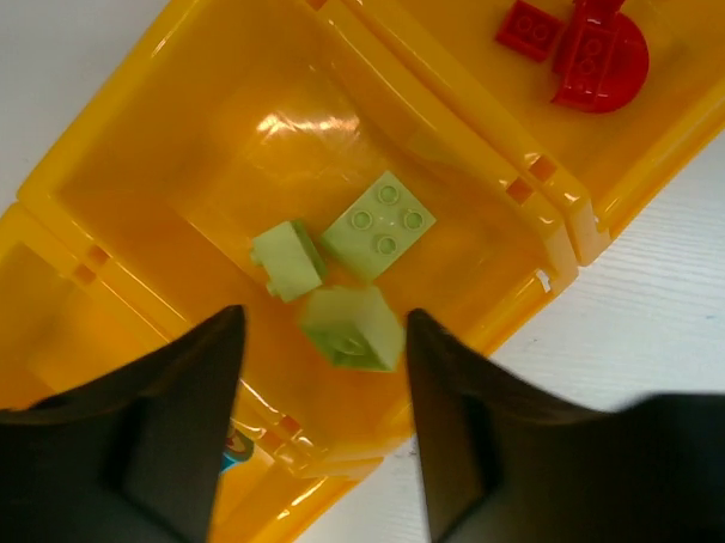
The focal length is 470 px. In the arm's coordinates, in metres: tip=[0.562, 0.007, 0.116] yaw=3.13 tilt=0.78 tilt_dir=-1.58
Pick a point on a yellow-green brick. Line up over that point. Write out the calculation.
Yellow-green brick: at (348, 327)
Going straight down, the gripper lands at: (327, 294)
Offset right in the picture ≈ 0.009 m
Offset up in the picture ≈ -0.010 m
Picture right, in the arm's axes = (cos(yaw), sin(yaw)) = (cos(3.13), sin(3.13)) = (-1.000, 0.012)
Picture up, in the arm's axes = (-sin(yaw), cos(yaw)) = (-0.012, -1.000)
Move = offset right * picture right + offset up * picture up = 0.009 * (-1.000, 0.012) + (-0.010) * (-0.012, -1.000) = (-0.009, 0.010) m
Target = tip + move = (0.562, 0.007) + (-0.009, 0.010) = (0.553, 0.017) m
Length of the move = sqrt((-0.009)^2 + 0.010^2) = 0.013 m
Lined up already (within 0.02 m)? 0.013 < 0.02, so yes
